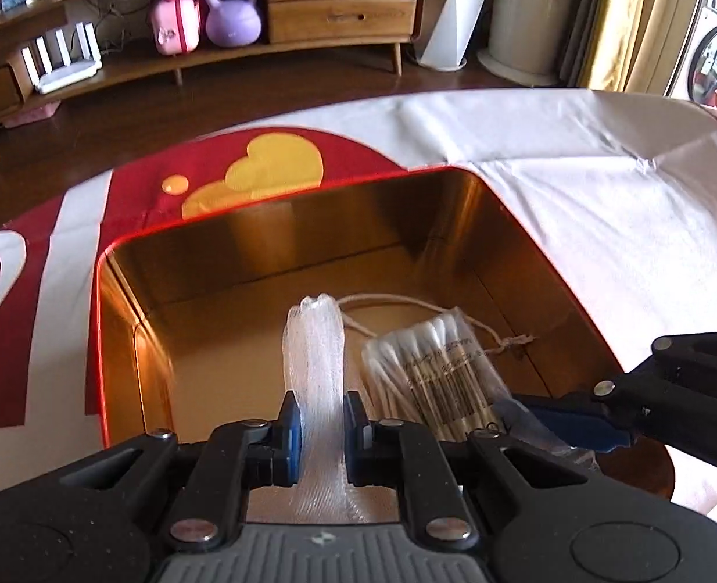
1. So how far away from us is the red-and-white printed cloth seen at column 617, row 213 in this picture?
28.9 centimetres
2. Looking at this photo, would you say the dark wooden floor seen at column 152, row 126 is nearer to the camera than point column 315, row 111? (Y/N)
N
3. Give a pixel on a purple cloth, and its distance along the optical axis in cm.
not in frame
